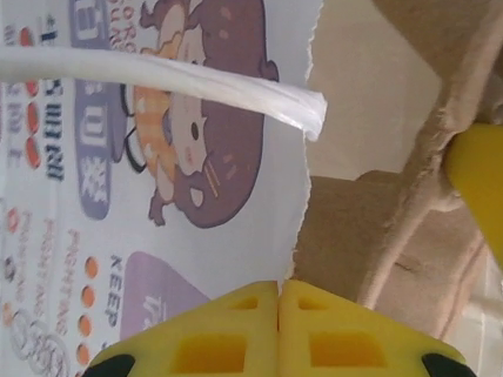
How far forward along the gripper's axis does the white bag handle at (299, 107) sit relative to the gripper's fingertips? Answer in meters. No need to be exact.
0.02
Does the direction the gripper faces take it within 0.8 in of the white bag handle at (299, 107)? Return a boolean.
False
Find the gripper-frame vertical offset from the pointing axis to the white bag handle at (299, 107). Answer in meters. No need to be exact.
up: 0.04
